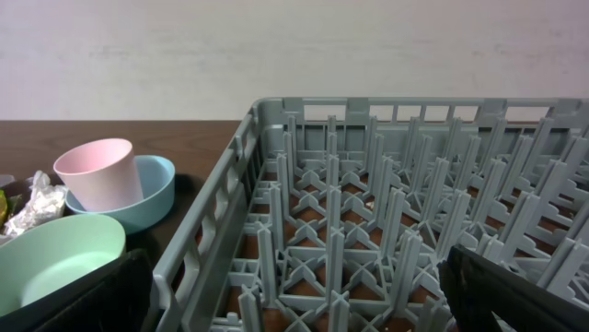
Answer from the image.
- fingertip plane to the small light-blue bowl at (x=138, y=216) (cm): 20.5
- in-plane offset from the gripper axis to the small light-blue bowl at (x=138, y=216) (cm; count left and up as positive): (17.3, -11.9)
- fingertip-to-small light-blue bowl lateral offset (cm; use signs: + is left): 17.3
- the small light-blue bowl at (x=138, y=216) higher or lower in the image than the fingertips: higher
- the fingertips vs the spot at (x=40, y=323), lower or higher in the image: higher
